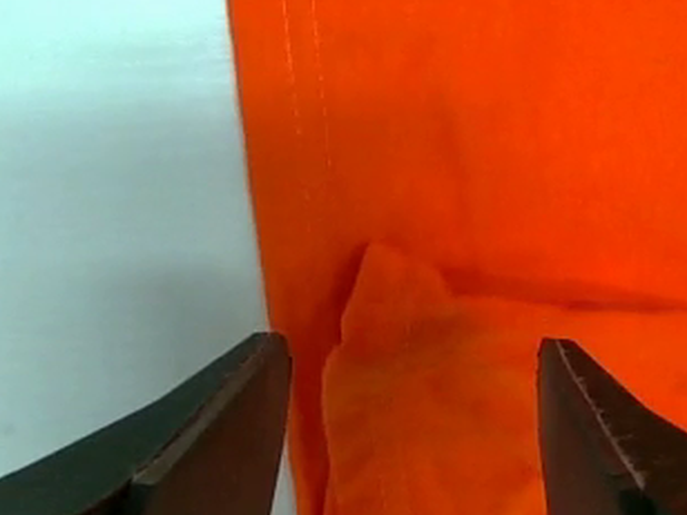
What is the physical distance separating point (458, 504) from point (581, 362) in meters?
0.106

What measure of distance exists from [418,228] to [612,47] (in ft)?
0.200

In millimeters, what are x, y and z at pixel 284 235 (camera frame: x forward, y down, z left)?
(204, -5, 13)

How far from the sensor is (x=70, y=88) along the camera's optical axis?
0.189m

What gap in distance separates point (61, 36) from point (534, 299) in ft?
0.399

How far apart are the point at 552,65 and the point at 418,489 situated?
0.108 metres

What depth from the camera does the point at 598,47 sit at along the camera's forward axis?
7.66 inches

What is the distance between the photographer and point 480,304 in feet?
0.685

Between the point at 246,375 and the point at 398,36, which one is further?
the point at 398,36

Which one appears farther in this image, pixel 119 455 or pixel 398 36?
pixel 398 36

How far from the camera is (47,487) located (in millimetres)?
87

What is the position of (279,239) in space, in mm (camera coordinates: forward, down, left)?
(204, -4, 14)

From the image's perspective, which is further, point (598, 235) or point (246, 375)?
point (598, 235)

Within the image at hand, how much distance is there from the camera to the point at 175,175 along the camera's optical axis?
0.646ft

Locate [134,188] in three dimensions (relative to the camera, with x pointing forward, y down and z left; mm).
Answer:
(197, -15, 45)

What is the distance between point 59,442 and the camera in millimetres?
216

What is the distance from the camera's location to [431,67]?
19.3 centimetres

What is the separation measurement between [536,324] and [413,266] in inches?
1.36

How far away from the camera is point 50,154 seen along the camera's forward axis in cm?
19.3

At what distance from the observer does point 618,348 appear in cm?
21.4

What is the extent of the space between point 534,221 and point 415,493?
7.4 centimetres

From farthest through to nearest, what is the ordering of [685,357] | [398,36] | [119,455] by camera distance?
1. [685,357]
2. [398,36]
3. [119,455]

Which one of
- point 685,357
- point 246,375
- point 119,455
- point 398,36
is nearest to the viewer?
point 119,455
